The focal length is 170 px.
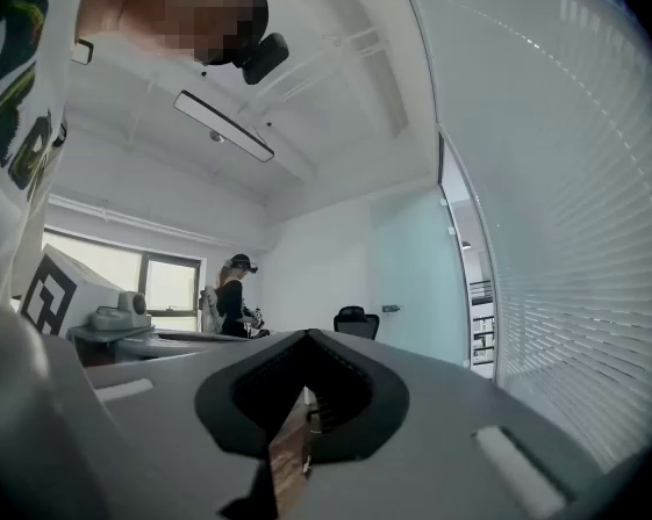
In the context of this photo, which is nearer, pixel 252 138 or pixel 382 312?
pixel 252 138

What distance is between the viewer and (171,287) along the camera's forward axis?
2175 millimetres

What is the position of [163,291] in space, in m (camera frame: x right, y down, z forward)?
(-2.490, 0.558, 2.049)

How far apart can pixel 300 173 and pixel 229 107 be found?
4.771 feet

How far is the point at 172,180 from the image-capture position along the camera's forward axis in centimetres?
183.0

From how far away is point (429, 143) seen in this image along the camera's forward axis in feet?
4.717

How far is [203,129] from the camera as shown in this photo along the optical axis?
164.3 cm

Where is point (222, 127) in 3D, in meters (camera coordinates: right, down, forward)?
(-1.032, -1.332, 1.280)

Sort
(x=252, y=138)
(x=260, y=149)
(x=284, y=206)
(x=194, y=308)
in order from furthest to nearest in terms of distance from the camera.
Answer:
(x=284, y=206)
(x=194, y=308)
(x=260, y=149)
(x=252, y=138)

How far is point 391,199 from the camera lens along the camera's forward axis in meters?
2.125

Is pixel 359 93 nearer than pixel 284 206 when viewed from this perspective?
Yes

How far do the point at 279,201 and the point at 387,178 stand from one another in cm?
209.2

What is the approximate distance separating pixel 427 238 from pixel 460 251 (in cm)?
39.6

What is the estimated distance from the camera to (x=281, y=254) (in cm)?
299.6

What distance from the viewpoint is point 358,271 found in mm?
2230

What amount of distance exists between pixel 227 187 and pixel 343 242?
2264mm

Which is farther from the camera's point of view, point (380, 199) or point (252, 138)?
point (380, 199)

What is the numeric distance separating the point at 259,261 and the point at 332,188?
6.441 feet

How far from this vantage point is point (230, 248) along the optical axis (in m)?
2.909

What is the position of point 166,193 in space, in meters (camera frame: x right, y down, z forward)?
(-2.219, -0.895, 1.757)

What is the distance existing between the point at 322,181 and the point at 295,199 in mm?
603

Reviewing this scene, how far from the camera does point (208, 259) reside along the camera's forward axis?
2.574m

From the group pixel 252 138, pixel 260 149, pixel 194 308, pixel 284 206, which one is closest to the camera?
pixel 252 138
